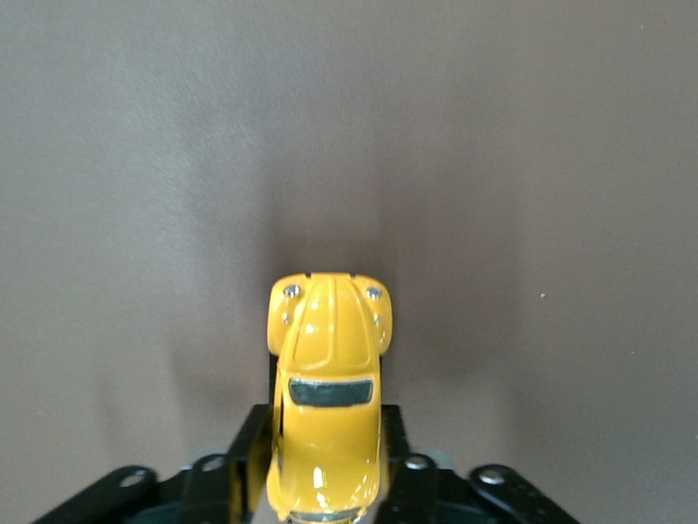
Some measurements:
Hey, which is nearer the camera, the point at <668, 296> or the point at <140, 107>?
The nearer to the camera, of the point at <668, 296> and the point at <140, 107>, is the point at <140, 107>.
What distance separates the car located at <325, 392> from the camera, in centimeters?
Seen from the camera, the car located at <325, 392> lies at a depth of 13.8 centimeters.
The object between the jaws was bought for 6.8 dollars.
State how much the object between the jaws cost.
It cost 6.8 dollars.
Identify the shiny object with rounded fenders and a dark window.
It is a yellow toy car shaped like a Beetle.
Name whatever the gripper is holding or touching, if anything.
A yellow toy car.
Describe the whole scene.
A small yellow toy car sits between the two black jaws of a gripper at the bottom of the view. Beyond it is a plain grey surface with soft shadows and a few tiny pale specks. Nothing else is on the surface.
